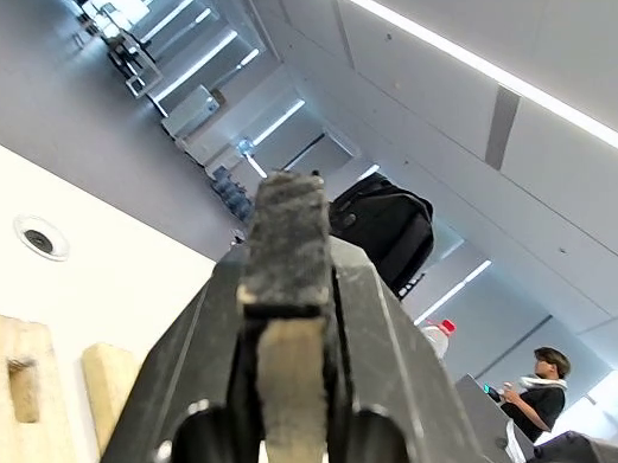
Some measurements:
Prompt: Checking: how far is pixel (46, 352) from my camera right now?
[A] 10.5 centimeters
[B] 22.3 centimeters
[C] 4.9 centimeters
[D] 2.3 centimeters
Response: B

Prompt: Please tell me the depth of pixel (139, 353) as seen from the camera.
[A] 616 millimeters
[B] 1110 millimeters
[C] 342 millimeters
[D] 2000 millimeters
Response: C

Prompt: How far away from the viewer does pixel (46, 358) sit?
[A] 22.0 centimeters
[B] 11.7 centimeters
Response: A

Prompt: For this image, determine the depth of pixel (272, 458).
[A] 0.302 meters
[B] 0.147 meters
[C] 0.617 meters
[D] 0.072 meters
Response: D

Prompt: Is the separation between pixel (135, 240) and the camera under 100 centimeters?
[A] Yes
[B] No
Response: A

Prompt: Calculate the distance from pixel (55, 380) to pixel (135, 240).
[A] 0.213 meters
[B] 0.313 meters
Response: B

